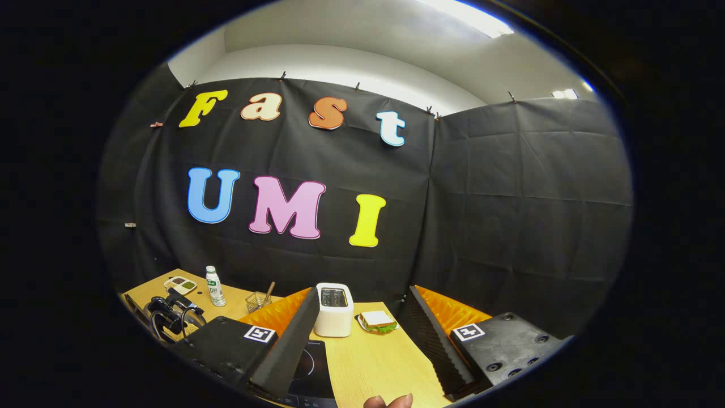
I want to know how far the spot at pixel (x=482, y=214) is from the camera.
80.4 cm.
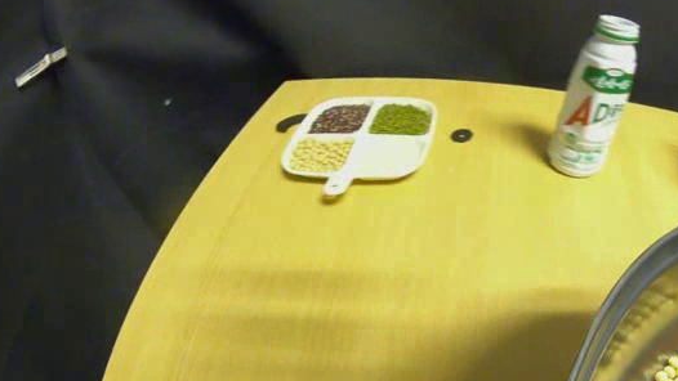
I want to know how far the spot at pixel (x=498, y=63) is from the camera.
57.7 cm.
